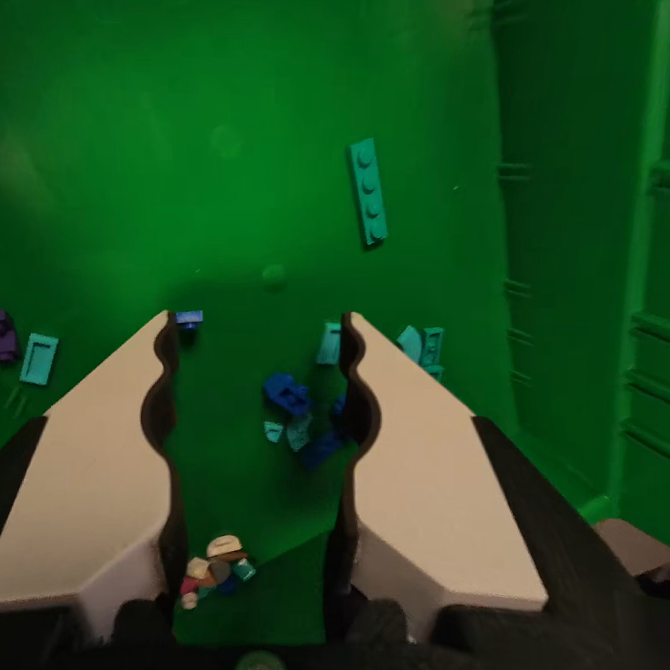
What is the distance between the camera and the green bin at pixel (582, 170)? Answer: 15.7 centimetres
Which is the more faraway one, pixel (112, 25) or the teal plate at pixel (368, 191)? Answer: The teal plate at pixel (368, 191)
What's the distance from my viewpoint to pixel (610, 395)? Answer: 18.6 centimetres
